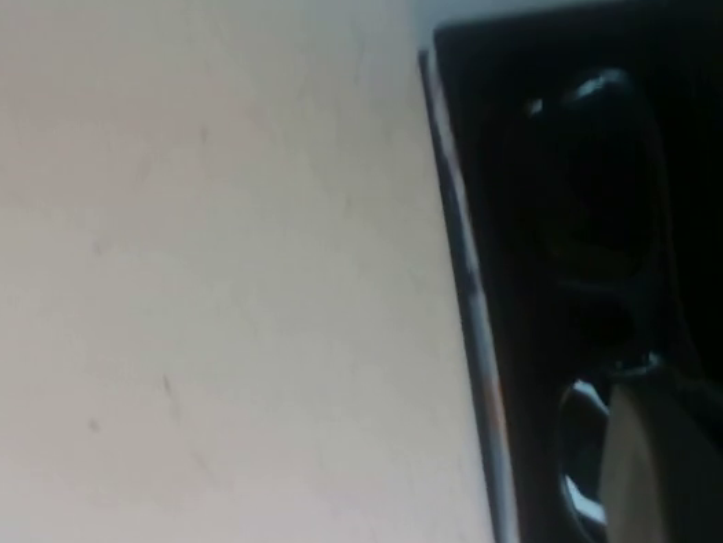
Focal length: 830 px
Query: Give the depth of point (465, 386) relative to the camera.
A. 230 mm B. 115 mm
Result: A
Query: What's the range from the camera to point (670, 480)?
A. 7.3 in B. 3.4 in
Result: B
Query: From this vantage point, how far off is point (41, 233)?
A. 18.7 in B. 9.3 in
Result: B
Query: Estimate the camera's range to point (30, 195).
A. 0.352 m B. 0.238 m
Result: B
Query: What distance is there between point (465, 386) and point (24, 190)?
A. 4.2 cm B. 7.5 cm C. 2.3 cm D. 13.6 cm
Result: D
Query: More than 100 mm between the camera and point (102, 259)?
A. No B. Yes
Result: B
